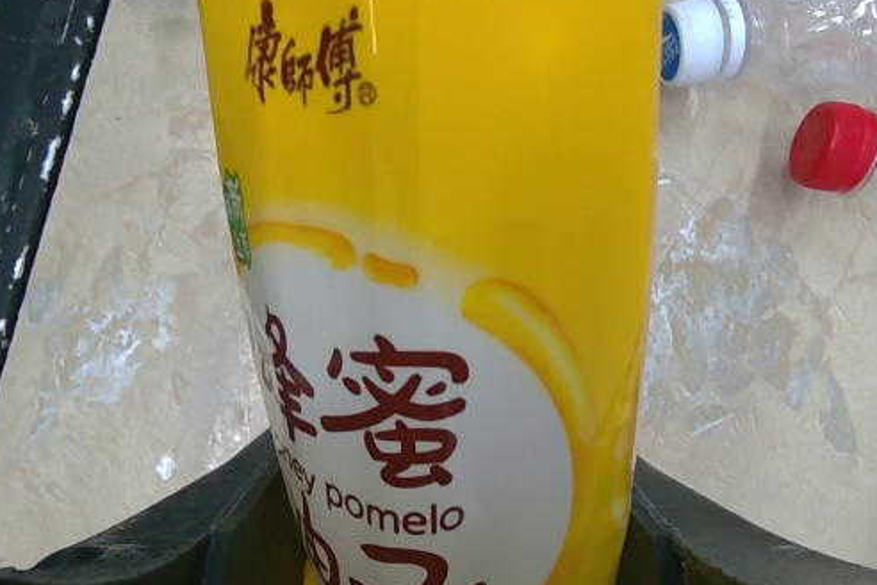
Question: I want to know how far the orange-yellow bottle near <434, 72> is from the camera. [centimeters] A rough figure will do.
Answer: 6cm

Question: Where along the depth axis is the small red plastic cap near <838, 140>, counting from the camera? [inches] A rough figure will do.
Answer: 10in

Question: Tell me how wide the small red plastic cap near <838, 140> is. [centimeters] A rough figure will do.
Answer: 3cm

